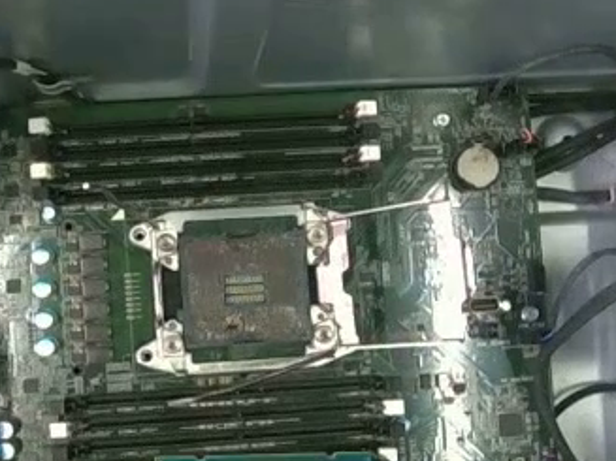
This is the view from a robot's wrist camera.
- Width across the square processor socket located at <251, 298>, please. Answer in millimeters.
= 88
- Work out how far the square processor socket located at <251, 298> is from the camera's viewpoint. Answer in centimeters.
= 34.7
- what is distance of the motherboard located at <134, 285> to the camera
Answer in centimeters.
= 34.8
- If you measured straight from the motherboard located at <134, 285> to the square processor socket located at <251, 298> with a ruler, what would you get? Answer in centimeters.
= 5.5
